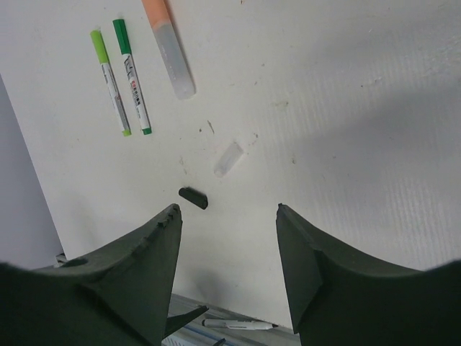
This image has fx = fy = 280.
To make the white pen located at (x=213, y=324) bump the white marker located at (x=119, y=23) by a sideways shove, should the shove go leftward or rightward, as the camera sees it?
leftward
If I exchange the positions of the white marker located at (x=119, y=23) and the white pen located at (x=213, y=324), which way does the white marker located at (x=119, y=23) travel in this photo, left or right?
right
